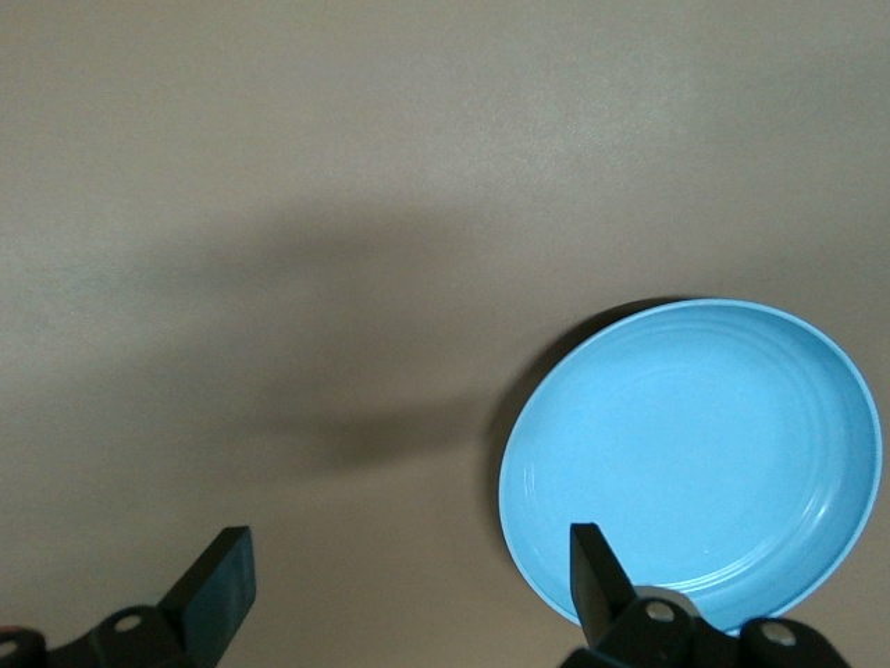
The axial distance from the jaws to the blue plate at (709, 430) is 12 centimeters.
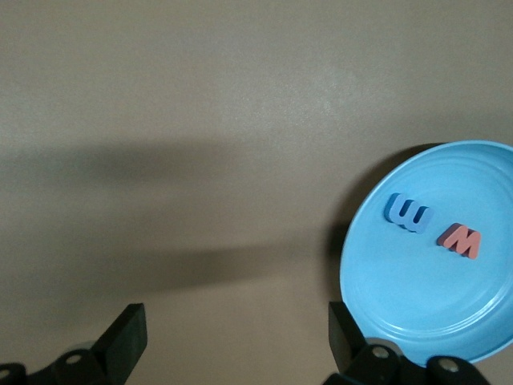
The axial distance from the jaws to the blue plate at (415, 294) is 10 centimeters.
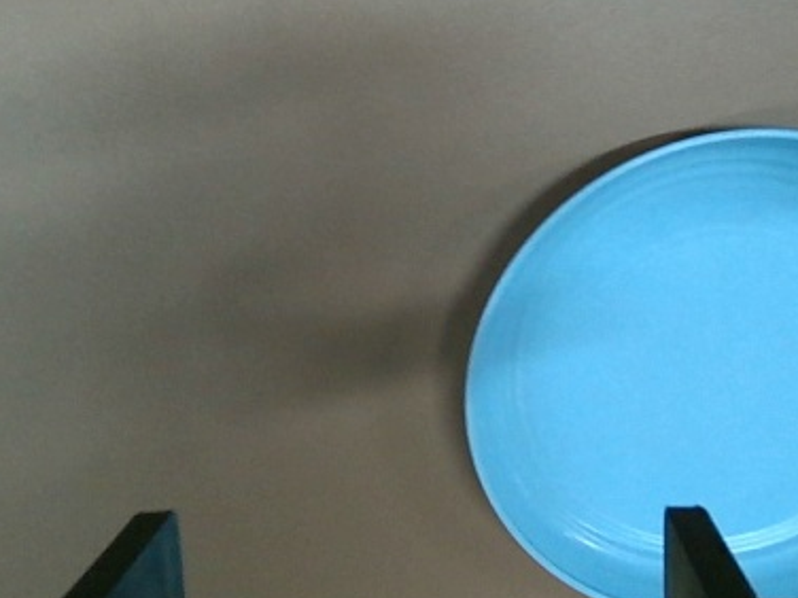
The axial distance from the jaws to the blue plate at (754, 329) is 15 centimeters.
